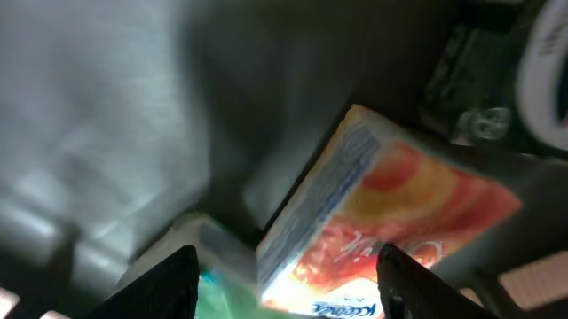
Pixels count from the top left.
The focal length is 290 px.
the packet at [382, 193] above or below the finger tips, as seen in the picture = Above.
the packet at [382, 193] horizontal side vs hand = Right.
